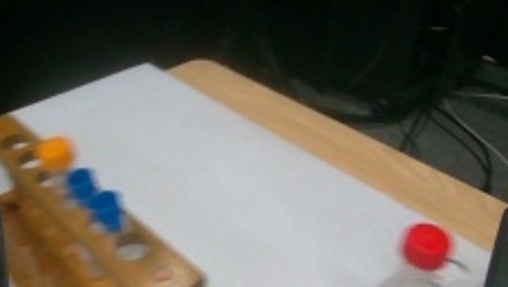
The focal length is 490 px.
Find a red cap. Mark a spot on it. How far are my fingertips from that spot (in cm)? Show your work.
Where the fingertips would meet: pixel (232, 225), depth ~ 11.2 cm
Red cap: pixel (424, 243), depth ~ 21.6 cm
Forward = object depth - fingertip depth = 21.6 - 11.2 = 10.4 cm
Right of the fingertips ~ 9.3 cm
Down from the fingertips ~ 1.4 cm
Distance = sqrt(forward**2 + right**2 + down**2) = sqrt(10.4**2 + 9.3**2 + 1.4**2) = 14.0 cm
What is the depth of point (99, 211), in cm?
25.1
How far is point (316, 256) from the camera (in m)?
0.383
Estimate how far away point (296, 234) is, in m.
0.403
